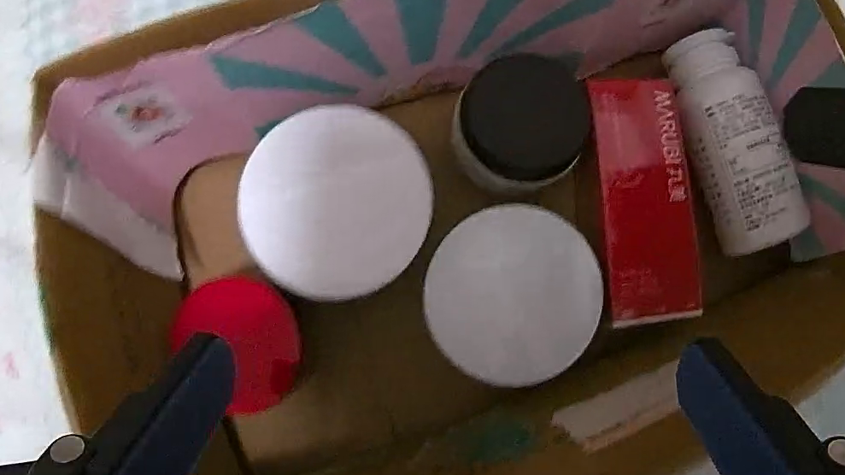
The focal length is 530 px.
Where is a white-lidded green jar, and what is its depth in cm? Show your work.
Position in the image: (514, 296)
Opposite edges: (448, 360), (578, 231)
Size in pixels = sqrt((578 - 448)^2 + (360 - 231)^2) = 183 px
Real size ≈ 7.0 cm
Distance from the camera = focal length * real size / size in pixels = 530 * 7.0 / 183 = 20.3 cm
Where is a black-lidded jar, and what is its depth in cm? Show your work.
Position in the image: (523, 120)
Opposite edges: (452, 125), (590, 125)
Size in pixels = 590 - 452 = 138 px
Real size ≈ 5.7 cm
Distance from the camera = focal length * real size / size in pixels = 530 * 5.7 / 138 = 21.9 cm
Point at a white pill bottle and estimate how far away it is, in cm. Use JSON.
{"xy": [745, 155], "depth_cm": 22.1}
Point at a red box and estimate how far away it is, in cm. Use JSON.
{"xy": [651, 202], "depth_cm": 21.0}
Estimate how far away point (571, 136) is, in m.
0.21
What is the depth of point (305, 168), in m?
0.18
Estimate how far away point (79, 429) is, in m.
0.12
